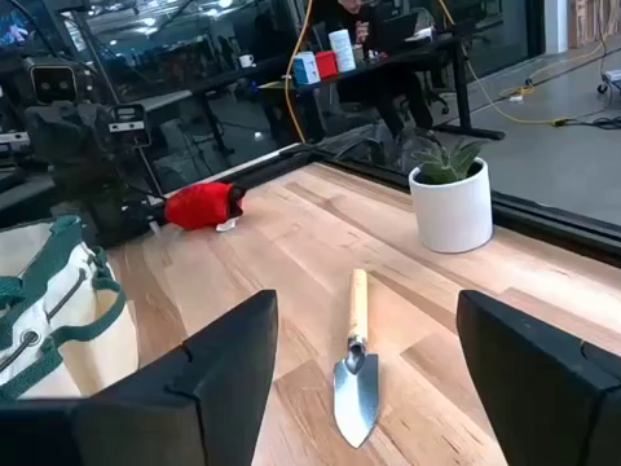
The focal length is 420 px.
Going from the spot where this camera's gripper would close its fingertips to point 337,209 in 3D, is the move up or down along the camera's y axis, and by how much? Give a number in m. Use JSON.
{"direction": "up", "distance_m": 0.051}

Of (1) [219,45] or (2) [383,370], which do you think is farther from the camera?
(1) [219,45]

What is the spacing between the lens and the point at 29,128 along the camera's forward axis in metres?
0.473

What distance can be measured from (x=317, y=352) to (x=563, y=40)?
581.7cm

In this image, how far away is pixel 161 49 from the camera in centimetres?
353.5

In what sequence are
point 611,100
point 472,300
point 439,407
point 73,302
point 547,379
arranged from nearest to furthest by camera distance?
point 547,379
point 472,300
point 439,407
point 73,302
point 611,100

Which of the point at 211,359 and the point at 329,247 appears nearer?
the point at 211,359

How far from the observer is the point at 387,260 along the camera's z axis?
16.88 inches

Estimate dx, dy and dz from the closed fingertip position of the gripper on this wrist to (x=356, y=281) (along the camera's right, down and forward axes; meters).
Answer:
(0.026, 0.026, 0.279)

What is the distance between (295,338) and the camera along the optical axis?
0.360 meters

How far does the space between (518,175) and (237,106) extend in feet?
8.275

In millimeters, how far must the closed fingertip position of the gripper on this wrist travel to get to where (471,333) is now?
25

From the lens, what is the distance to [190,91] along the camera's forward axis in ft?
12.084

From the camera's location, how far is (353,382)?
0.294 meters

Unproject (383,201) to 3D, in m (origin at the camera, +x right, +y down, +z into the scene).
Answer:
(0.099, -0.042, 0.556)

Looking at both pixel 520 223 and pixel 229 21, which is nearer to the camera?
pixel 520 223

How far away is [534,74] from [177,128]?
144.22 inches

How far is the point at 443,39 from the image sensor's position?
2767mm

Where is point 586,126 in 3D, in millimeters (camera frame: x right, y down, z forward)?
(1955, -755, 2832)

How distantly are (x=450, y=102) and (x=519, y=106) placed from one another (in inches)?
23.34

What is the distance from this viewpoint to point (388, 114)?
304.2 centimetres

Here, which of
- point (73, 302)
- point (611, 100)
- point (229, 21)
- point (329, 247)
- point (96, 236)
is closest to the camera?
point (73, 302)

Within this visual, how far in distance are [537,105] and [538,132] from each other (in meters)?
0.675

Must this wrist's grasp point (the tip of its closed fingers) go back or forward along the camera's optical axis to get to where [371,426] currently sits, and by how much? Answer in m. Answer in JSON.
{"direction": "forward", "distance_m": 0.152}

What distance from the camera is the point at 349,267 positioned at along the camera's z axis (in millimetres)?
439

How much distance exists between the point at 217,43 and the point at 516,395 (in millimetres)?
4085

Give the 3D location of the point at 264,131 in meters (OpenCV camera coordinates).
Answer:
(-0.428, -0.967, 4.031)
